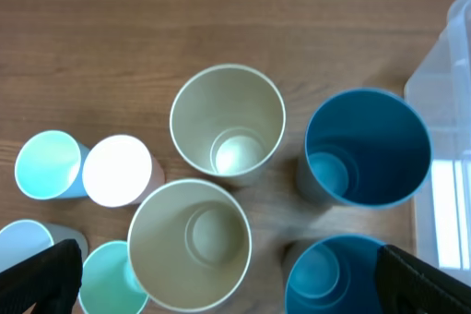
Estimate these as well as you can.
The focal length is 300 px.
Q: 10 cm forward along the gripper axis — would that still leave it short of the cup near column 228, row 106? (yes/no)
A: yes
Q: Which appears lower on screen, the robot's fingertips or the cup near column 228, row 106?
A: the robot's fingertips
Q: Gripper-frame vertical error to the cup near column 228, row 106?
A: 2.7 cm down
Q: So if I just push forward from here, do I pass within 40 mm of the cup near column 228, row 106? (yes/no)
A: yes
